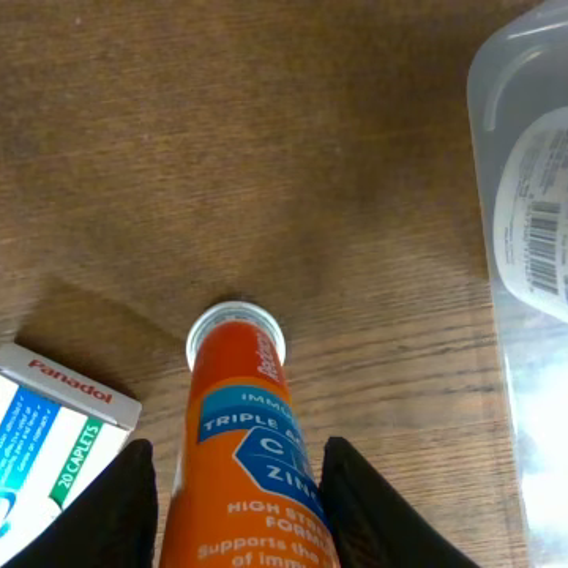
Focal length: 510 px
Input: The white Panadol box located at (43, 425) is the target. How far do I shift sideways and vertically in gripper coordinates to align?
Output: left: 6.0 centimetres, then down: 3.5 centimetres
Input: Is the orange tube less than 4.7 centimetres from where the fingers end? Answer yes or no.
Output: yes
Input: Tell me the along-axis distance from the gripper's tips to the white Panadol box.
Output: 5.1 centimetres
